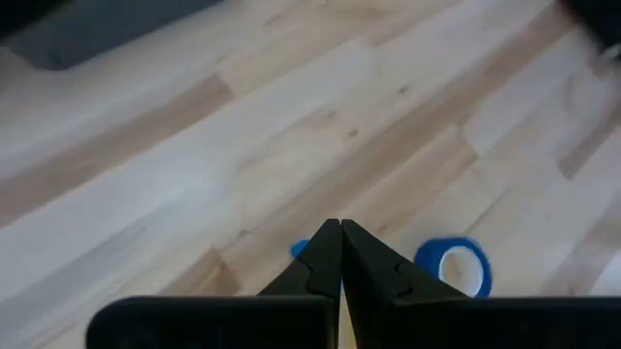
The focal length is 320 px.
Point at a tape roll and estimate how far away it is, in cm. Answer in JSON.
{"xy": [451, 258], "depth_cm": 27.3}
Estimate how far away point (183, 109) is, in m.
0.258
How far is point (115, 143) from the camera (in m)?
0.239
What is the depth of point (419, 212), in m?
0.292
